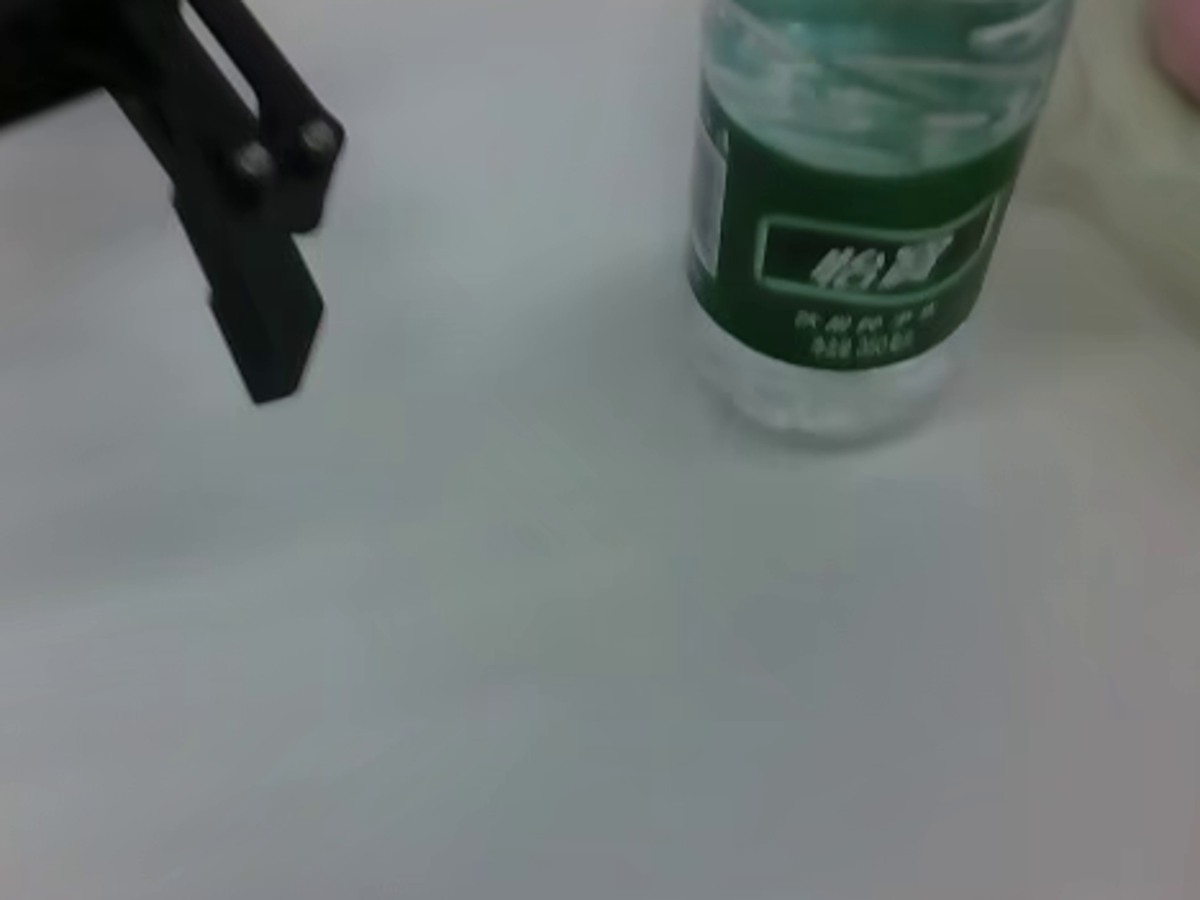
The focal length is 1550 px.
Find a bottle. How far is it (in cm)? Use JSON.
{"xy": [883, 34], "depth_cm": 24.2}
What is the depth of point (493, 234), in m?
0.36
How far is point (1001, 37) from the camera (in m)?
0.24
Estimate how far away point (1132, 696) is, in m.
0.29
